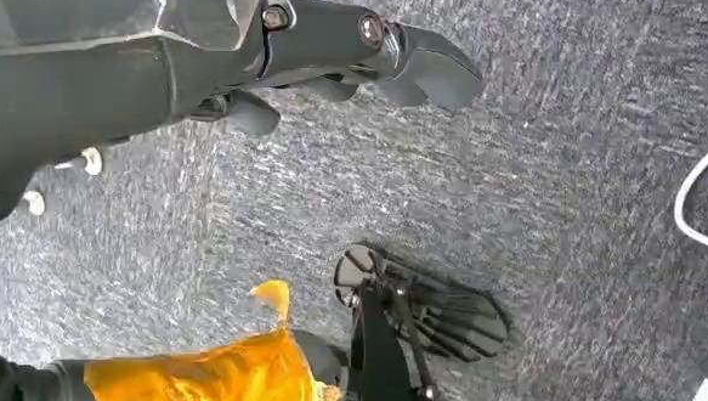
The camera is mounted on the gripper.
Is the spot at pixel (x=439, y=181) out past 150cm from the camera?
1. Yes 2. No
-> 2. No
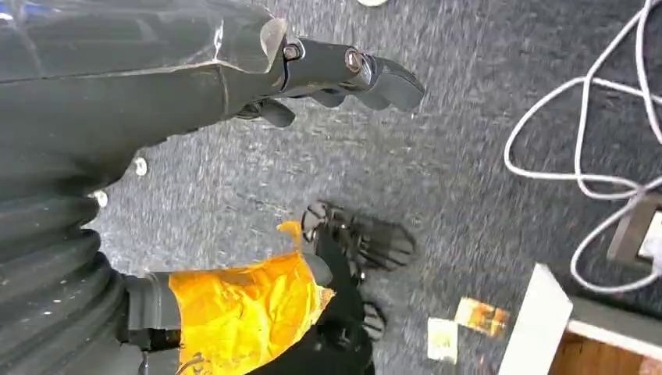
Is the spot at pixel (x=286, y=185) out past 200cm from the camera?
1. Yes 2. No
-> 2. No
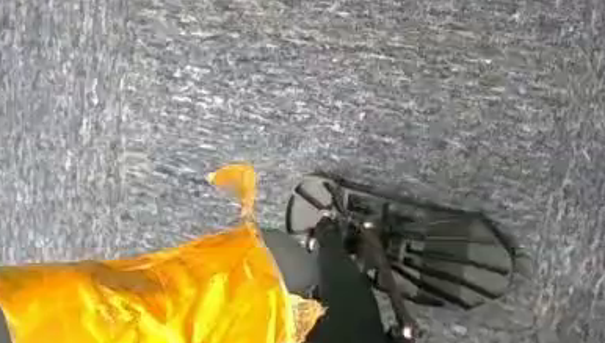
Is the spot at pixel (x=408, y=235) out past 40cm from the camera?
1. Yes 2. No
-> 1. Yes
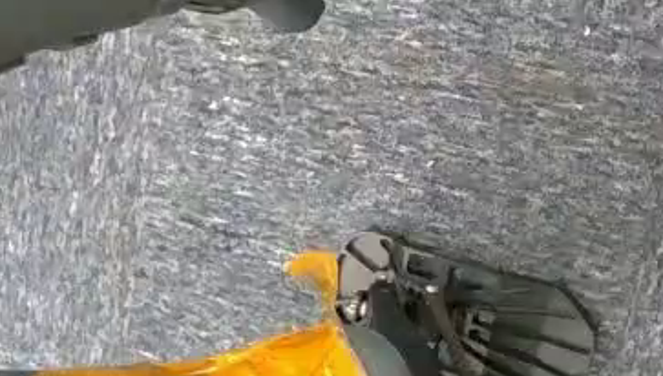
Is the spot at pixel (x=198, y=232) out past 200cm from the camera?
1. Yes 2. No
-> 2. No
